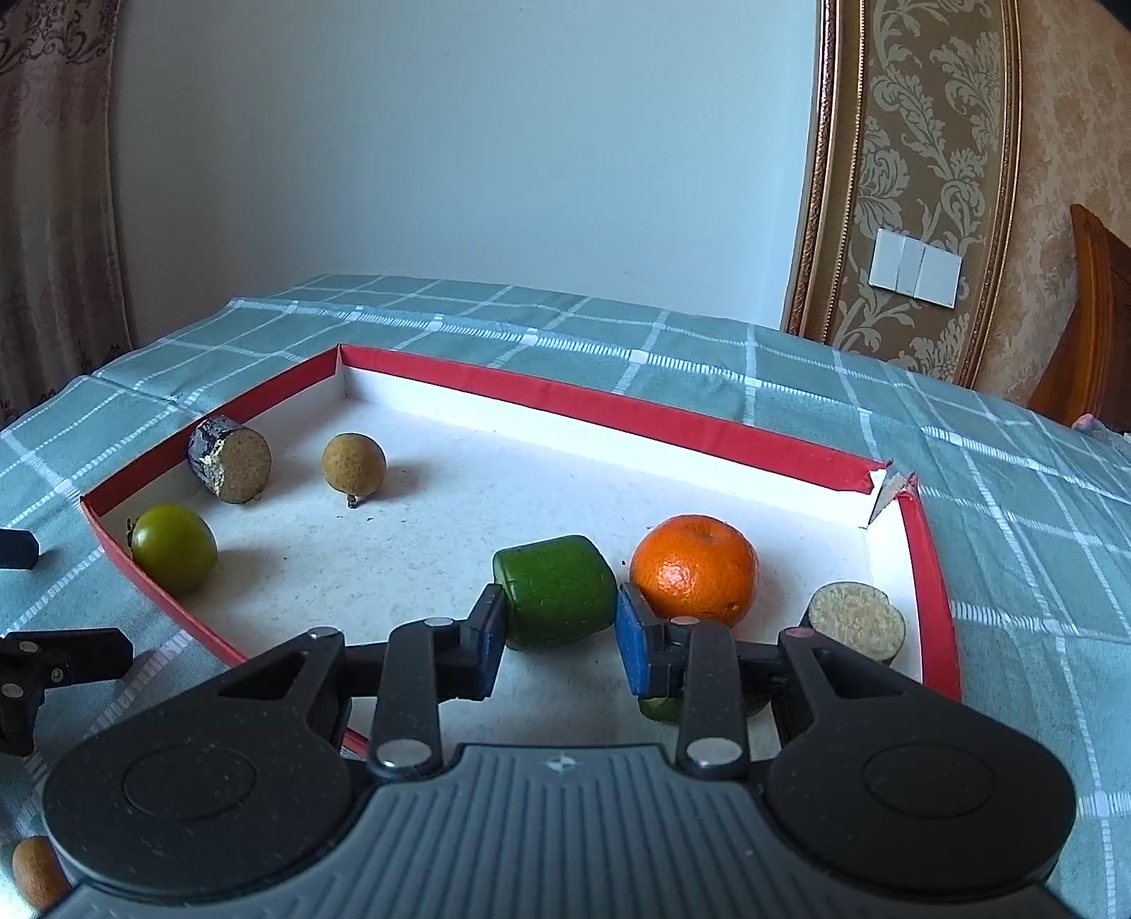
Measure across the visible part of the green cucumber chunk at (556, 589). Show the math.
Physical size ≈ 3.0 cm
Edge pixels: (547, 540), (568, 644)
Apparent size = √((568 - 547)² + (644 - 540)²) = 106 px
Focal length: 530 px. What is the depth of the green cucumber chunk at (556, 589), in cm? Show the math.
Depth = focal length · physical size / apparent size = 530 · 3.0 / 106 = 15.0 cm
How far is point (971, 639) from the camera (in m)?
0.170
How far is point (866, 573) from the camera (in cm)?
20.2
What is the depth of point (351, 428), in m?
0.277
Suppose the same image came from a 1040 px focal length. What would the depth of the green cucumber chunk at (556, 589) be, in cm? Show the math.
Depth = focal length · physical size / apparent size = 1040 · 3.0 / 106 = 29.4 cm
